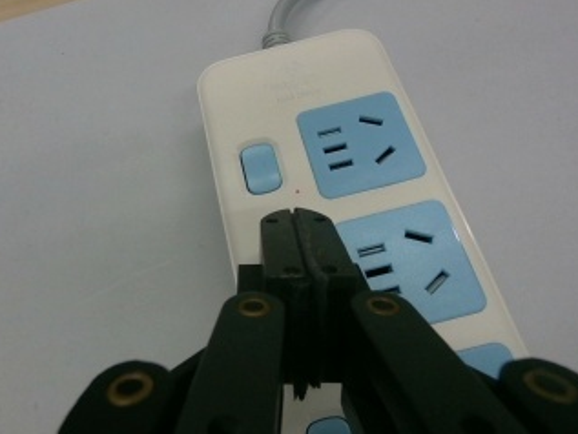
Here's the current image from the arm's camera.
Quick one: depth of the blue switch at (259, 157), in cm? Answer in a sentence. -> The distance from the camera to the blue switch at (259, 157) is 13.0 centimeters.
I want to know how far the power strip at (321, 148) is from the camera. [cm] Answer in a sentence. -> The depth of the power strip at (321, 148) is 12.8 centimeters.
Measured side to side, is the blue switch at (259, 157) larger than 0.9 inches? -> nope
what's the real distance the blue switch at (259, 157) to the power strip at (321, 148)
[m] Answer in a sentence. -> The actual distance between the blue switch at (259, 157) and the power strip at (321, 148) is close to 0.020 meters.
